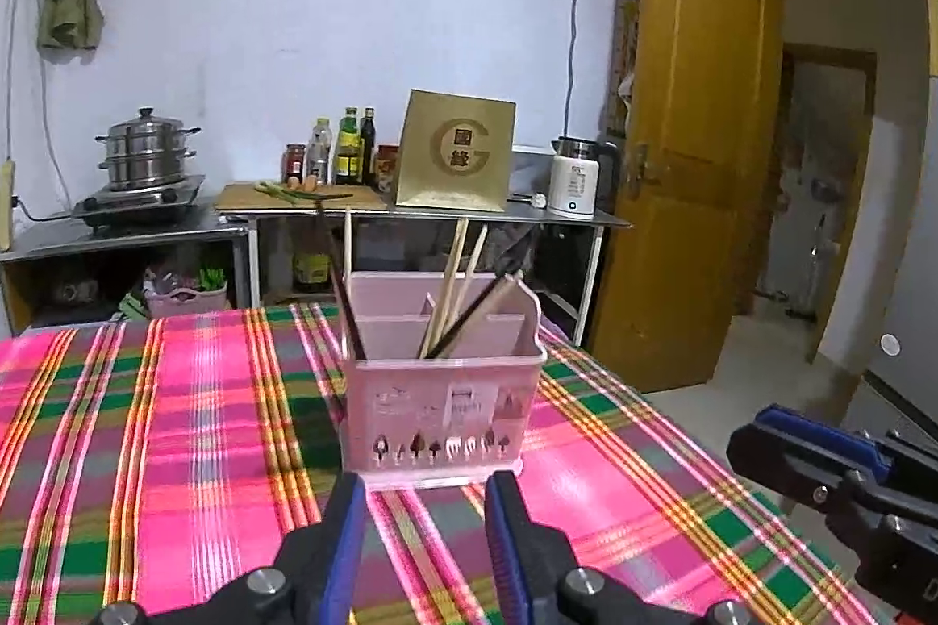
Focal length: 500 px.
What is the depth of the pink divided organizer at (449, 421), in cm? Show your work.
Real size: about 13.9 cm
Edges: (345, 379), (536, 385)
Size in the image = sqrt((536 - 345)^2 + (385 - 379)^2) = 191 px
Depth = focal length * real size / size in the image = 500 * 13.9 / 191 = 36.4 cm
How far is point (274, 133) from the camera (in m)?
1.44
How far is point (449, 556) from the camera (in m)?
0.32
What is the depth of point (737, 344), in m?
2.52
